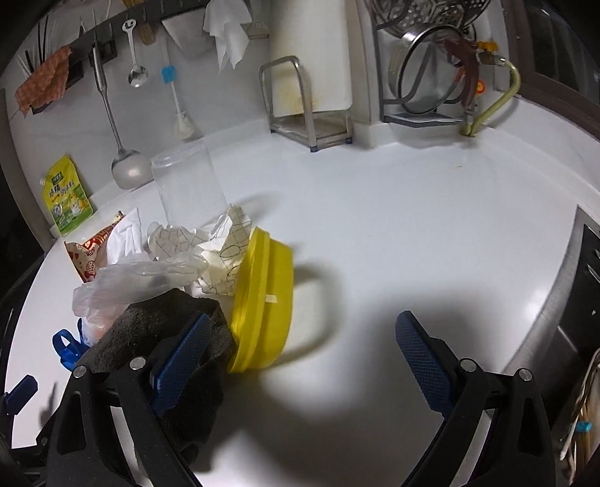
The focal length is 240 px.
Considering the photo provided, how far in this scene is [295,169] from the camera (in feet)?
1.05

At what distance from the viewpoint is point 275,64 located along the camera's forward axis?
0.33 m

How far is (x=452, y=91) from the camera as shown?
296 mm

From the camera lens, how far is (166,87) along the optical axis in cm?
35.9

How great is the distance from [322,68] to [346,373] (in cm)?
34.1

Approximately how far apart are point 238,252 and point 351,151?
289 mm

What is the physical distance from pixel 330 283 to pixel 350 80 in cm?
24.9

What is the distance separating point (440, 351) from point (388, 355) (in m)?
0.05

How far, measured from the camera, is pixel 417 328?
88 mm

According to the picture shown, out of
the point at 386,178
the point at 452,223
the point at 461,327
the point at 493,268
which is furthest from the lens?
the point at 386,178

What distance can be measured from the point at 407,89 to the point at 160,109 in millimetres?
478

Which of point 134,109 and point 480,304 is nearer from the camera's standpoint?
point 480,304

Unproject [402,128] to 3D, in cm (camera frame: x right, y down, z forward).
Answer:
(17.5, -20.1, 34.3)

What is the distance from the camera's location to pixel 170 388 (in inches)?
2.46

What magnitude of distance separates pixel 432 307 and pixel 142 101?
0.59 m

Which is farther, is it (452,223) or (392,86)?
(392,86)

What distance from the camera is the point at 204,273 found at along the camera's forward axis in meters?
0.12

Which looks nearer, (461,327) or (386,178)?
(461,327)

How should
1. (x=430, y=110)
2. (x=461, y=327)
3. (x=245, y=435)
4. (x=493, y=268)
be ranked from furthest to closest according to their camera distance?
(x=430, y=110)
(x=493, y=268)
(x=461, y=327)
(x=245, y=435)

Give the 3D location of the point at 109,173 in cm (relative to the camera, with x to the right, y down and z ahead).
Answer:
(-44.7, -17.1, 39.7)

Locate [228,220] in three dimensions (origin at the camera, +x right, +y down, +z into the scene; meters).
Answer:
(-0.041, -0.013, 0.128)

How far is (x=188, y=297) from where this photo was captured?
12.2 centimetres

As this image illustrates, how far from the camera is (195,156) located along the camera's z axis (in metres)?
0.16
